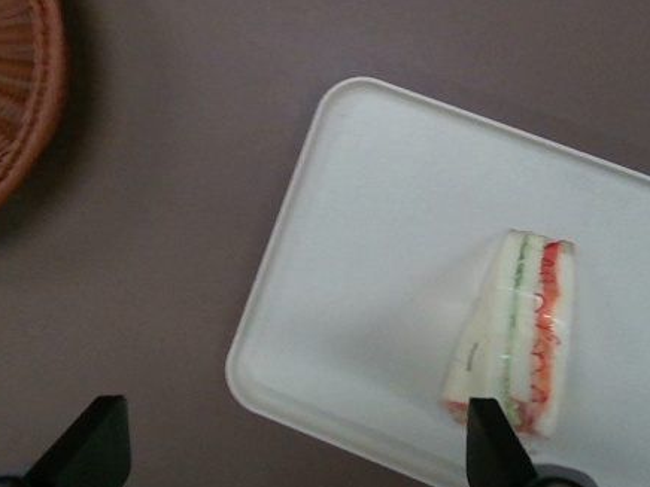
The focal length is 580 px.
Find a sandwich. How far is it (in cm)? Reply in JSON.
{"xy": [521, 332], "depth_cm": 41.4}
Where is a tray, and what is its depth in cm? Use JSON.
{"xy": [371, 212], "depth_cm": 43.1}
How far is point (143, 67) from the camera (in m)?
0.449
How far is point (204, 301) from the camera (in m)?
0.451
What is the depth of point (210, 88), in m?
0.444
